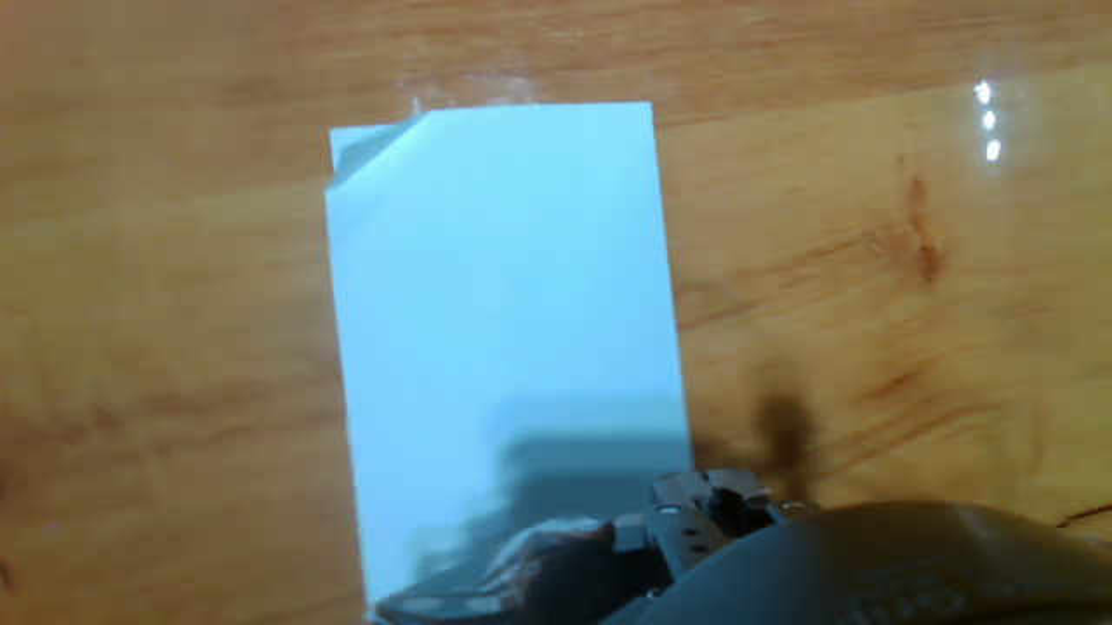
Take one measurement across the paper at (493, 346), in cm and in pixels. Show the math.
Actual size: about 15.1 cm
Opposite edges: (343, 363), (673, 326)
Size in the image = sqrt((673 - 343)^2 + (363 - 326)^2) = 332 px
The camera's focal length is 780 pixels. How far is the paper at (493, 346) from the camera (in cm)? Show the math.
Depth = focal length * actual size / size in the image = 780 * 15.1 / 332 = 35.5 cm
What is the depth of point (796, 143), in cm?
37.3
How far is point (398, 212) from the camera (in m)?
0.356
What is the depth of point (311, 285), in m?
0.354
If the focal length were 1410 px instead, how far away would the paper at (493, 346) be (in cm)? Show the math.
Depth = focal length * actual size / size in the image = 1410 * 15.1 / 332 = 64.1 cm
